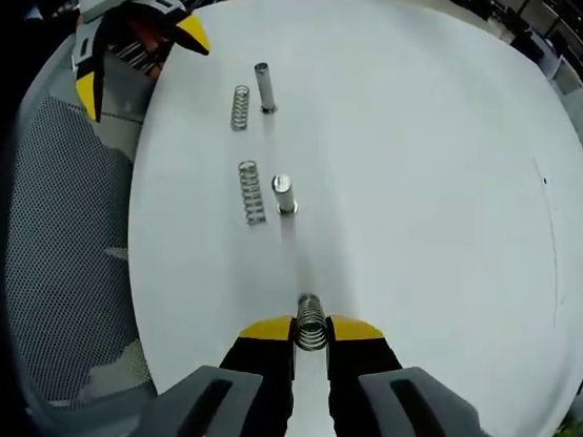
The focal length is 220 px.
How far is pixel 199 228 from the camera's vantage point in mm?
182

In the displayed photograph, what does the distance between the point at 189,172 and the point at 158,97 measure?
0.485 feet

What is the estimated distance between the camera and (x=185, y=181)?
0.19 metres

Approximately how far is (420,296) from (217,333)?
0.570ft

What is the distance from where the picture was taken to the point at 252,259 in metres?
0.17

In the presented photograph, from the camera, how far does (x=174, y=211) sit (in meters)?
0.19

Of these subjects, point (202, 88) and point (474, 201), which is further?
point (202, 88)

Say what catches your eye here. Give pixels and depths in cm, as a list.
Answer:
- spring [309, 314]: 11.9 cm

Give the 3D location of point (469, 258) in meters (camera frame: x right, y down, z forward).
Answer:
(0.171, 0.039, 0.161)

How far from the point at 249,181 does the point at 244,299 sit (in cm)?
9.9

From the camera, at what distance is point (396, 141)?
0.628ft

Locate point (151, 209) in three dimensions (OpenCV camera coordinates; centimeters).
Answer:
(-14.0, -0.9, 19.0)

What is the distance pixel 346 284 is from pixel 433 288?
8.0 cm

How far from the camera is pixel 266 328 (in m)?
0.10

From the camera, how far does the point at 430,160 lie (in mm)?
186

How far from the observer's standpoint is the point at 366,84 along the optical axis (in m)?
0.21

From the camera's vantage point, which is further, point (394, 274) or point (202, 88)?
point (202, 88)

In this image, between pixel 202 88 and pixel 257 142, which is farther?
pixel 202 88
